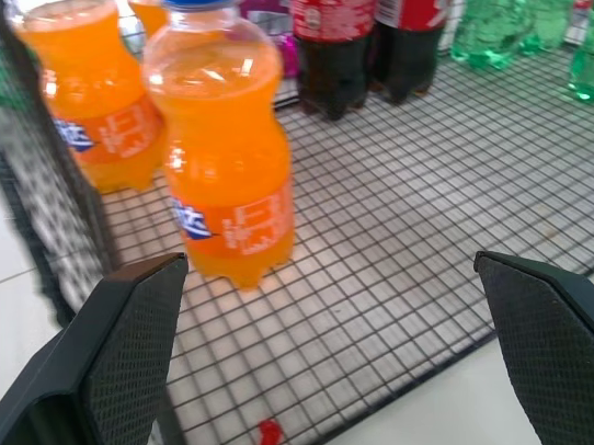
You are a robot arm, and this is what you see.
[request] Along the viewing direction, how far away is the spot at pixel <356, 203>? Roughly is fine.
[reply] 0.30 metres
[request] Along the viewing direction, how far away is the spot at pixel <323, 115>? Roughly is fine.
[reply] 0.38 metres
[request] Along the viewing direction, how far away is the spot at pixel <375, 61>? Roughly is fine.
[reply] 0.35 metres
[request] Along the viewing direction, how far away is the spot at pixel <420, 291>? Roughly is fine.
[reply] 0.24 metres
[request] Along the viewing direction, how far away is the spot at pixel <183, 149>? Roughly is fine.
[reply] 0.18 metres
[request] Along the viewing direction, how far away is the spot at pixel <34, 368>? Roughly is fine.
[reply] 0.06 metres
